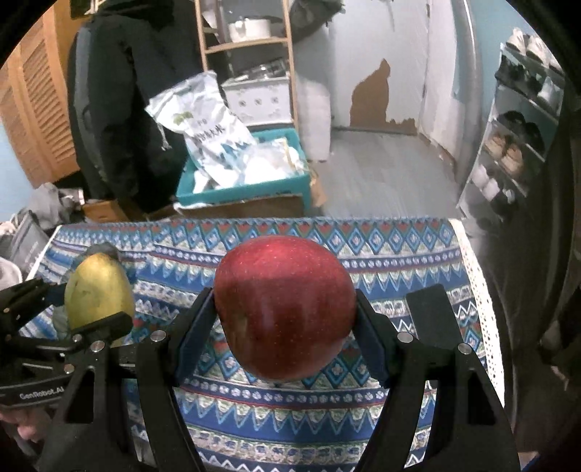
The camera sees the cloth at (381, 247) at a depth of 14 in.
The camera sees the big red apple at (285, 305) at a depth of 3 in.
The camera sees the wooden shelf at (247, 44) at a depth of 20 in.
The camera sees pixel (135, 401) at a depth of 8 in.
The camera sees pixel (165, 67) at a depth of 19 in.
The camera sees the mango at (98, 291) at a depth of 5 in.
